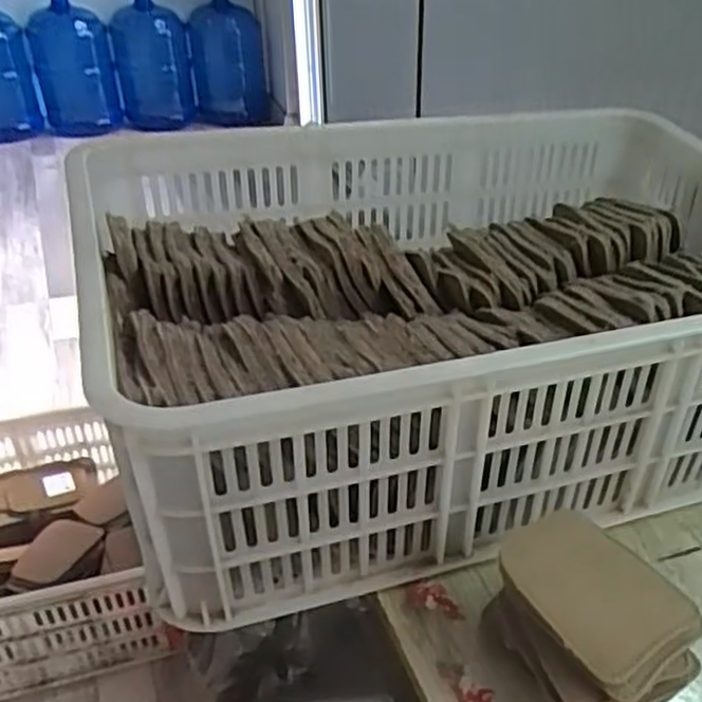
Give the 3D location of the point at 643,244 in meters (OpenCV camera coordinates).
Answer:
(0.258, -0.094, 0.678)

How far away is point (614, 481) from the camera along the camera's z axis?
60.5cm

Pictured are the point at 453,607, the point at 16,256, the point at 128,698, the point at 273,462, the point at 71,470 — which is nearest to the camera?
the point at 273,462

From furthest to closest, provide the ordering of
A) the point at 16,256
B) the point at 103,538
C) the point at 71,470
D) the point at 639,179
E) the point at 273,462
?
1. the point at 16,256
2. the point at 71,470
3. the point at 103,538
4. the point at 639,179
5. the point at 273,462

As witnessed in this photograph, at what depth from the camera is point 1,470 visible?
4.848 ft

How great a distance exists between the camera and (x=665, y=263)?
65.2 cm

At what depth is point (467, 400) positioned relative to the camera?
0.49 m

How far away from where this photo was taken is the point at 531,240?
69.9 centimetres

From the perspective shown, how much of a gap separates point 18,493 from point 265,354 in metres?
1.04

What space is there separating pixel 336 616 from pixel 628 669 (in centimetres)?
53.9

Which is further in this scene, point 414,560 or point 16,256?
point 16,256

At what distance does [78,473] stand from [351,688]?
29.63 inches

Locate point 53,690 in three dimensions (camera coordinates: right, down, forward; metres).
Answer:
(-0.433, 0.498, 1.162)

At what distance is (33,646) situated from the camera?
1.11m

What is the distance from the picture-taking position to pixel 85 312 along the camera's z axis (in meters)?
0.54

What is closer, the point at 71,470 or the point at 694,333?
the point at 694,333

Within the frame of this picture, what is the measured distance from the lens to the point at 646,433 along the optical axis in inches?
22.76

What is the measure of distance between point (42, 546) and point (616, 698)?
1.11 metres

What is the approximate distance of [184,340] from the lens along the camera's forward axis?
0.54 m

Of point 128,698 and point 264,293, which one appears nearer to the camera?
point 264,293

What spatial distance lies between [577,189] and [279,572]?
0.61 meters

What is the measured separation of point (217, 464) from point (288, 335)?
0.365 feet

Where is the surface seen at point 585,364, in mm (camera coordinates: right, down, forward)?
(153, 8, 498)
